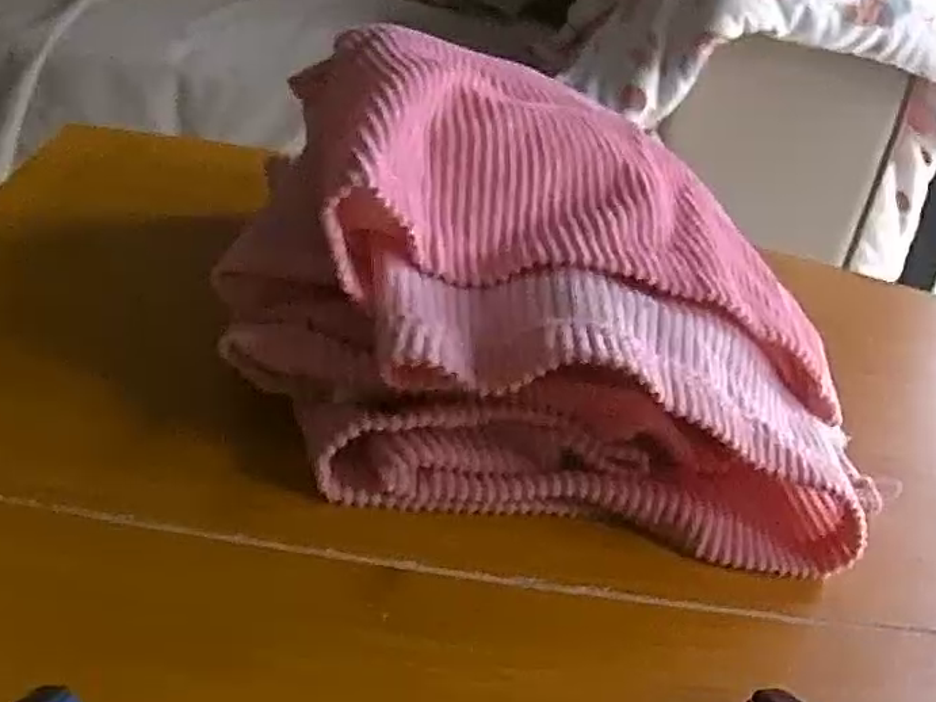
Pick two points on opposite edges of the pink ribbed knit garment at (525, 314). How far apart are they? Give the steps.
True span: about 16.7 cm
Opposite edges: (248, 225), (839, 415)
Span in the image = sqrt((839 - 248)^2 + (415 - 225)^2) = 621 px
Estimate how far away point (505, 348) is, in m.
0.218
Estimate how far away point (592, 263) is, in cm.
23.6
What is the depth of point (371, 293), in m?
0.223
